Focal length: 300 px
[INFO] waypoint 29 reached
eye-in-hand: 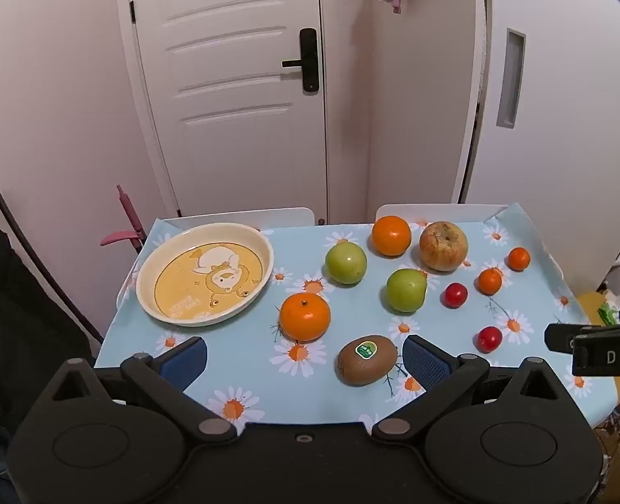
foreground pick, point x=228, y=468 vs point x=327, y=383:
Point x=228, y=468
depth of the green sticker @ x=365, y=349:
28.9cm
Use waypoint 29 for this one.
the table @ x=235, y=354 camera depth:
33.0cm
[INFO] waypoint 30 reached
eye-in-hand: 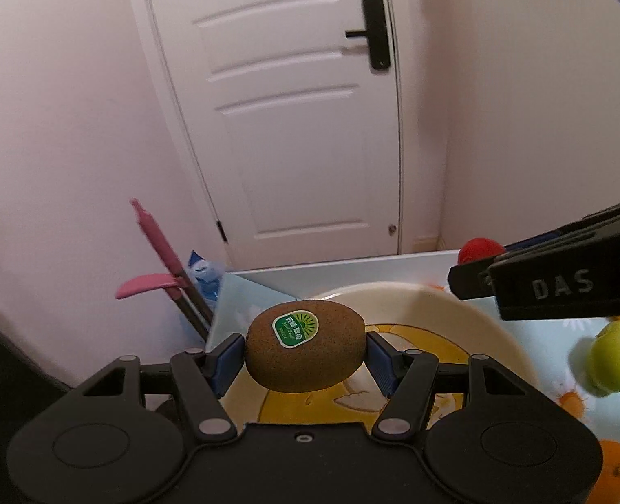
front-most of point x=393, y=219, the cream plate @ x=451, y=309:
The cream plate @ x=451, y=309
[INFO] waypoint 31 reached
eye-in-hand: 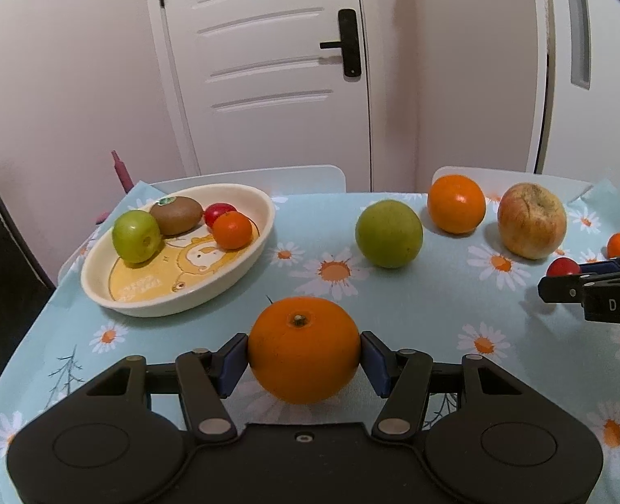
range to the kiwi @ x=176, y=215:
29.7cm
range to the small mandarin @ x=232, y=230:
26.6cm
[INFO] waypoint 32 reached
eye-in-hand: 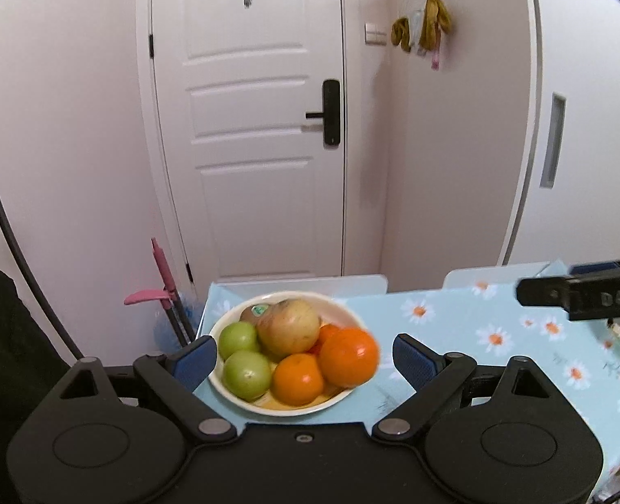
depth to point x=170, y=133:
110.8cm
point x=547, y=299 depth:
14.5cm
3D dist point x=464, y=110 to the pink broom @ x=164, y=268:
76.0cm
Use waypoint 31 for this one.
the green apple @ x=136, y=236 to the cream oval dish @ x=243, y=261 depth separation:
4.0cm
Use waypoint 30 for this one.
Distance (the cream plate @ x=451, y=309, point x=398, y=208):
107.9cm
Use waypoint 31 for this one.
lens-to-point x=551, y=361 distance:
15.1cm
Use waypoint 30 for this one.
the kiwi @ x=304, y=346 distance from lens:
12.6cm
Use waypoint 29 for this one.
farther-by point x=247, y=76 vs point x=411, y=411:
101.7cm
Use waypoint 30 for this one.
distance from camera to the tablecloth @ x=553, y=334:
19.1cm
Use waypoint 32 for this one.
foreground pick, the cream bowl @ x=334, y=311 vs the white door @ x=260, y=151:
The cream bowl
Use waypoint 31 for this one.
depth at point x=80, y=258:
25.1cm
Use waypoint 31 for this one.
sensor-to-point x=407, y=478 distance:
4.3cm
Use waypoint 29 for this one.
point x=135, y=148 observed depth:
112.5cm
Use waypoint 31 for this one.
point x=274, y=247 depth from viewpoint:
28.8cm
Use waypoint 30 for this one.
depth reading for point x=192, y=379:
8.0cm
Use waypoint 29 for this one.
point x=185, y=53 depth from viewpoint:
98.4cm
